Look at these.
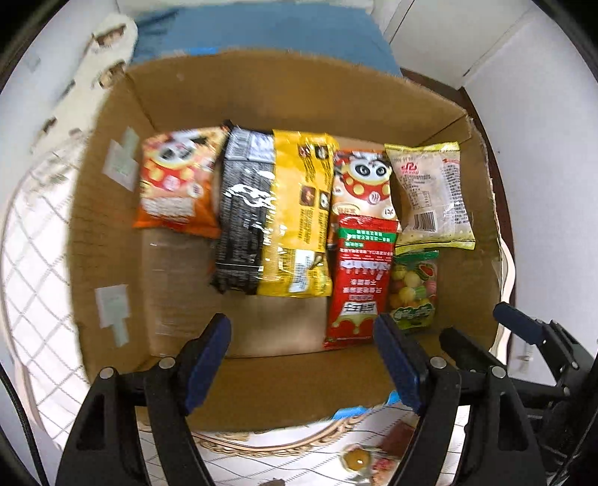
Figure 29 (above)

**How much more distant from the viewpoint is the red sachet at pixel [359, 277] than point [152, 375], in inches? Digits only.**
5.7

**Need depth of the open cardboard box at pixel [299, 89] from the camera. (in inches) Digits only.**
6.4

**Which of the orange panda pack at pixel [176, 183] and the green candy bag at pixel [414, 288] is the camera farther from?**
green candy bag

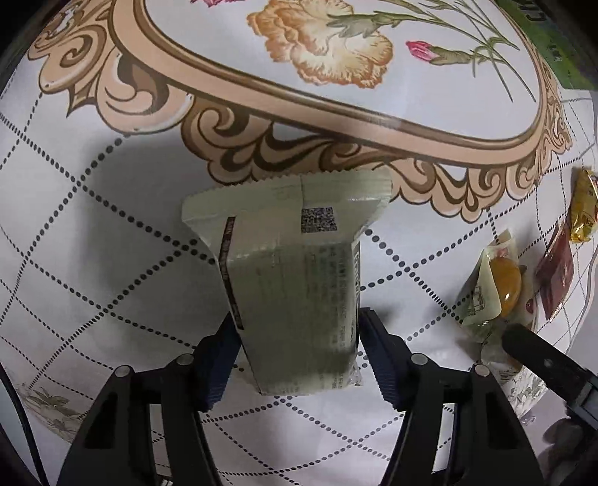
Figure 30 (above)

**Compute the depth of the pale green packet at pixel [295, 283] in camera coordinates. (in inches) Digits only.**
3.0

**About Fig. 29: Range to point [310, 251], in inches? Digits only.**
7.5

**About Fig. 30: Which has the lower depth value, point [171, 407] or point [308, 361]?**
point [171, 407]

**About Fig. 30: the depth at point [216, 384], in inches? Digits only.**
2.8

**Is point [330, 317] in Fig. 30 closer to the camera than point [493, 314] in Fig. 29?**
Yes.

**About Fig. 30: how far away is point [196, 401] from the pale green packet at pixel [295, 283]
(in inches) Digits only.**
2.1

